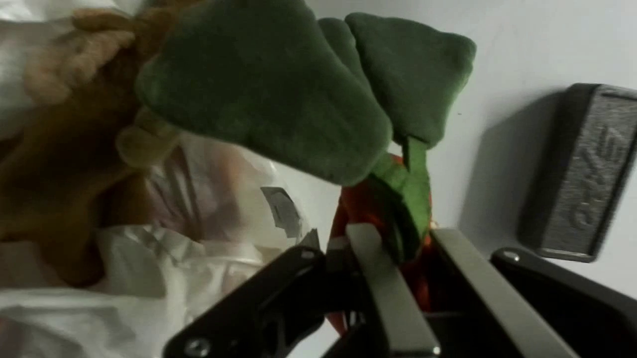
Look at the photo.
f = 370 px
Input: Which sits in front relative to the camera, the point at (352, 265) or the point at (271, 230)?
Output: the point at (352, 265)
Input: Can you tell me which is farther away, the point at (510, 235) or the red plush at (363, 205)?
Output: the point at (510, 235)
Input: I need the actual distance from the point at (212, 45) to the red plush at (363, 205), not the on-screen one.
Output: approx. 6.8 cm
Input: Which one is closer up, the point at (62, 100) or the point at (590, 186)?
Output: the point at (62, 100)
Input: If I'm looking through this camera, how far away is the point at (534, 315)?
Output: approx. 8.5 cm
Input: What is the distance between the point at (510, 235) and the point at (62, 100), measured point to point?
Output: approx. 32.0 cm
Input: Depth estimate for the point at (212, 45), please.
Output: approx. 10.8 cm
